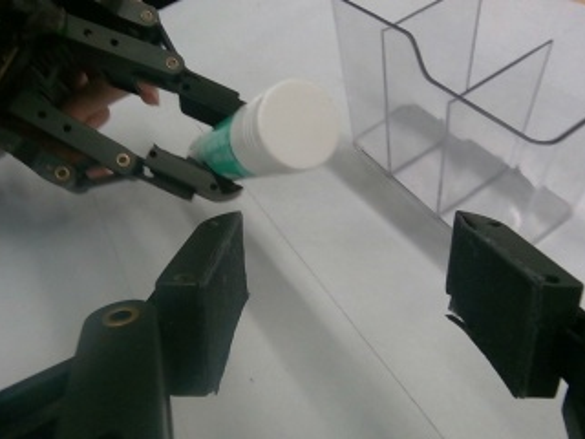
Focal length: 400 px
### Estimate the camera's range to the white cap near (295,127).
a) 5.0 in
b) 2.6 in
a

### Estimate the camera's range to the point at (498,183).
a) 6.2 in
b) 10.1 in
a

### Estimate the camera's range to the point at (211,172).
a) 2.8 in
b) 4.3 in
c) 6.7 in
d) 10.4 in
c

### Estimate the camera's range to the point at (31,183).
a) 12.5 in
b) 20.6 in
a

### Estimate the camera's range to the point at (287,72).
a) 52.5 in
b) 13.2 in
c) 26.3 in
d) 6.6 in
b

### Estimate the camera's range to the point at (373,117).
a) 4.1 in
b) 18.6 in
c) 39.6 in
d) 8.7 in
d

